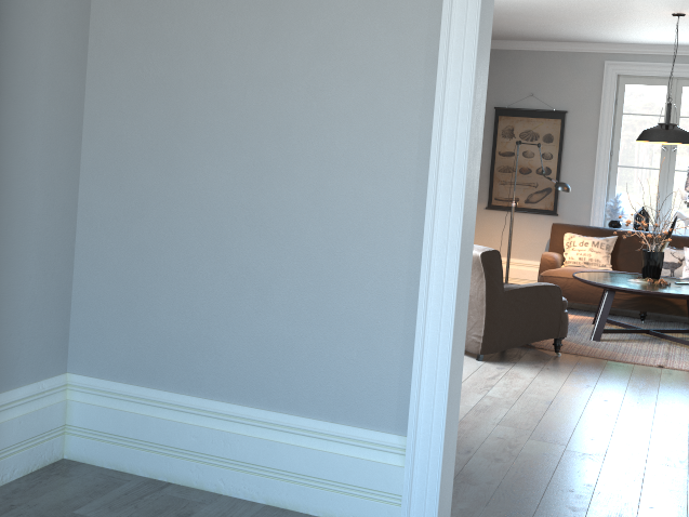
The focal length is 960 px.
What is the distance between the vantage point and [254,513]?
370 centimetres

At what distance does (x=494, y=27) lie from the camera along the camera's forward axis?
31.2ft

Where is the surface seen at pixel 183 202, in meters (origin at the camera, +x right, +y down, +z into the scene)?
(-0.65, -0.23, 3.87)

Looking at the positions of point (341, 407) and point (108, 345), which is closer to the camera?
point (341, 407)

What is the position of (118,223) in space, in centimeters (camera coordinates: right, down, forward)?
(-95, -15, 398)

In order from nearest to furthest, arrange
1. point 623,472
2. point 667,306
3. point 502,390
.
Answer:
1. point 623,472
2. point 502,390
3. point 667,306

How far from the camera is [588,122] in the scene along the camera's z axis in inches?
405

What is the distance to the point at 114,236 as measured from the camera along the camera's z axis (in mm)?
3993

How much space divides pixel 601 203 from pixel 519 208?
0.87 metres

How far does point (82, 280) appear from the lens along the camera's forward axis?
406 cm

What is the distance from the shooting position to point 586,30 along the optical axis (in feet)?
30.4

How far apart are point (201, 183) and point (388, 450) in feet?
4.17

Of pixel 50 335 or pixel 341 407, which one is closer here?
pixel 341 407

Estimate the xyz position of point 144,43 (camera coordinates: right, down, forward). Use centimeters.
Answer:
(-82, -88, 388)

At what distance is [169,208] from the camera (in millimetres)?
3894

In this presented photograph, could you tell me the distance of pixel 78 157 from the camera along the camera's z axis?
158 inches

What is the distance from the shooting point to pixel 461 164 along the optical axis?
11.3 ft

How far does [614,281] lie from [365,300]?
4921 mm

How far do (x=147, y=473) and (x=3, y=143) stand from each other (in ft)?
4.78

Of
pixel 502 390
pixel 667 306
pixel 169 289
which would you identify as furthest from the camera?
pixel 667 306

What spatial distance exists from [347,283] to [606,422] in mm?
2452

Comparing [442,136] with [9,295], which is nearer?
[442,136]

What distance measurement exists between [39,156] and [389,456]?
1.80 m
